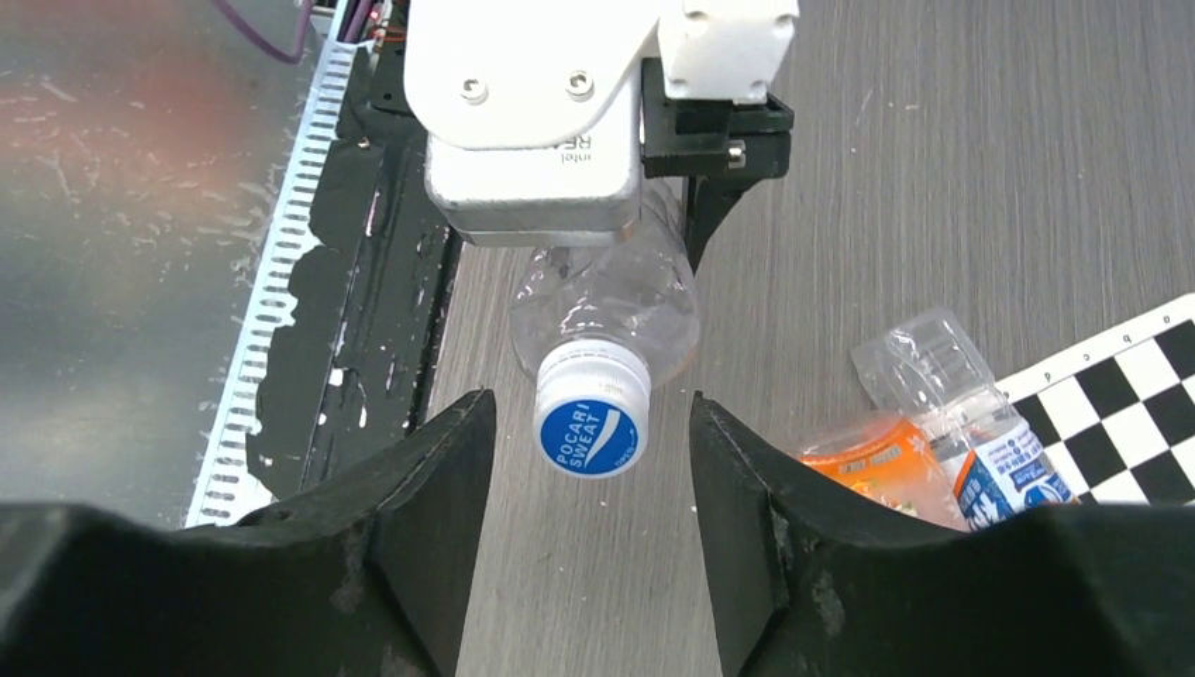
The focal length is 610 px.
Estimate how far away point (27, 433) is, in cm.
39.6
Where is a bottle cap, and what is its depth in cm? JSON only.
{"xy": [595, 380], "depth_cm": 15.2}
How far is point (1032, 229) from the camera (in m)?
0.474
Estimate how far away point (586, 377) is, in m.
0.154
